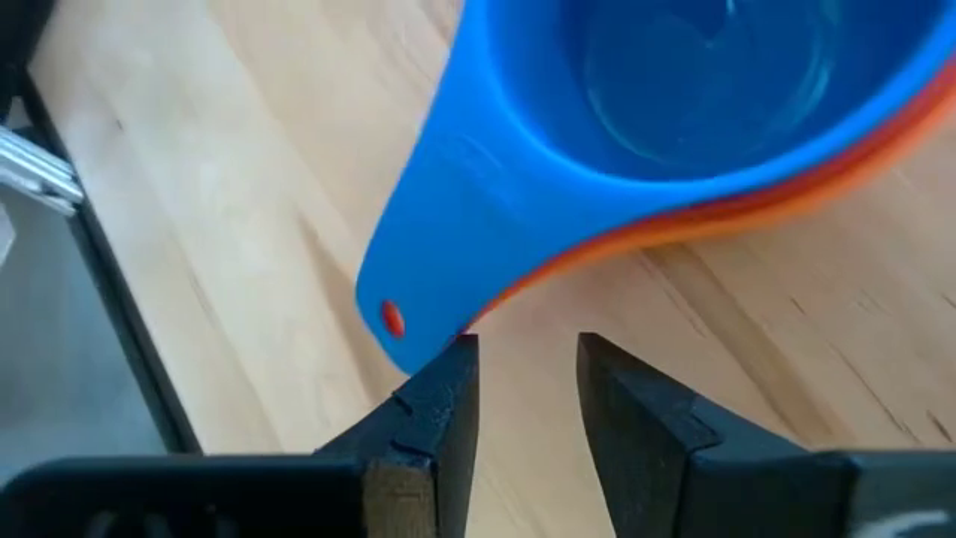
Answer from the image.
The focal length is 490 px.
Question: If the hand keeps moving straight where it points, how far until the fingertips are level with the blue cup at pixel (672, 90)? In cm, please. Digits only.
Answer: 3.8

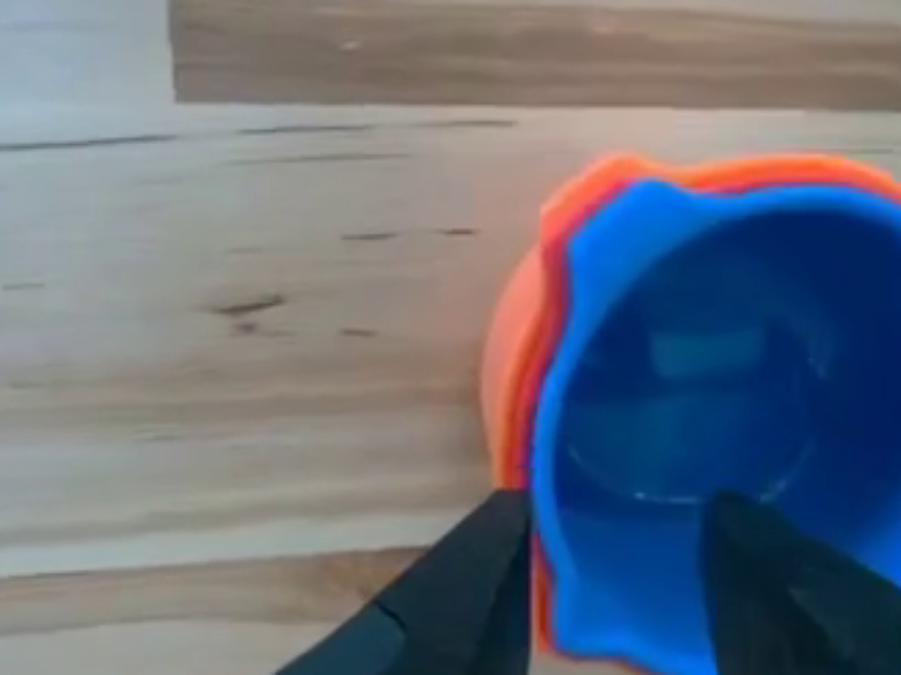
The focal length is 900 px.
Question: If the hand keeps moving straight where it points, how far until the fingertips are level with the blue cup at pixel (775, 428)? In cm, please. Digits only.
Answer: 6.6

